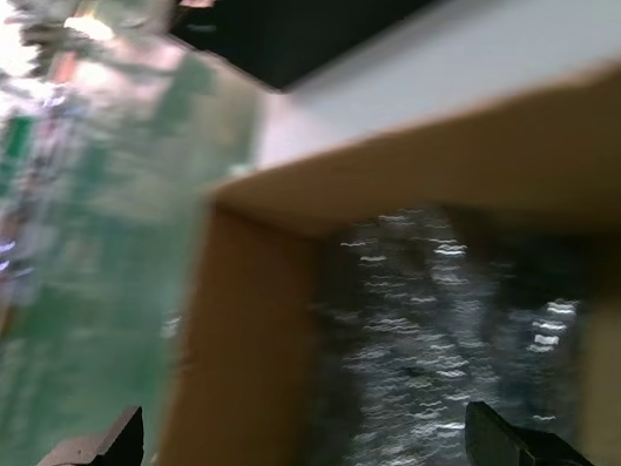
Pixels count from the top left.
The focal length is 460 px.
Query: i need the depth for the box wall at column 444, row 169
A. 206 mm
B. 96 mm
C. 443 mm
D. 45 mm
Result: A.
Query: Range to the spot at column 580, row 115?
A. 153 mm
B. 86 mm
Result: A.
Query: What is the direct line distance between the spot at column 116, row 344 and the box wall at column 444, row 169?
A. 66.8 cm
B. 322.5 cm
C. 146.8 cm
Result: B.
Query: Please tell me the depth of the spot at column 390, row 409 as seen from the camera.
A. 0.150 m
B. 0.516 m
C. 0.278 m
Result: C.
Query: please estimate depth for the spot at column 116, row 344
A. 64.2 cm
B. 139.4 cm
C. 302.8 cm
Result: C.
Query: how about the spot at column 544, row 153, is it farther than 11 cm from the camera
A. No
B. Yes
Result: B.
